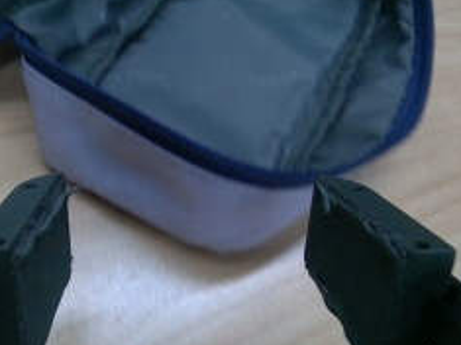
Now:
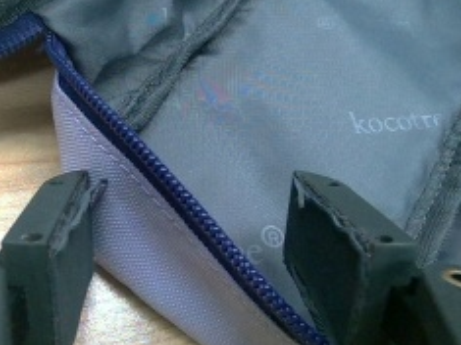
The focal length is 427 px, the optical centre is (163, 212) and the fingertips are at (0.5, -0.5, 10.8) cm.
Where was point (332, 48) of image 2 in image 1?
[233, 32]
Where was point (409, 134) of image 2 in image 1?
[292, 85]
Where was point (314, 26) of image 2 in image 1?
[219, 18]
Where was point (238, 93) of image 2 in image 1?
[163, 67]
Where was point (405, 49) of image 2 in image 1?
[288, 29]
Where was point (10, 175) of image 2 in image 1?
out of view
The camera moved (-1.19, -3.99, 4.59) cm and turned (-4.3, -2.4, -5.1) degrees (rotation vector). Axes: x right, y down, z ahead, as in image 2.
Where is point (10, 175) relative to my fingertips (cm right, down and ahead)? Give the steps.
Same point in image 1: out of view, so can't triangulate
Depth by eye ≈ 12.1 cm
Right of the camera = (x − centre x) × depth ÷ focal length = (10 − 163) × 12.1 ÷ 427 = -4.3 cm
Down from the camera = (y − centre y) × depth ÷ focal length = (175 − 212) × 12.1 ÷ 427 = -1.0 cm
From the fingertips = (right, down, depth) − fingertips = (-4.3, -1.0, 12.1) − (0.5, -0.5, 10.8) = (-4.8, -0.5, 1.3) cm
Between the fingers? maybe
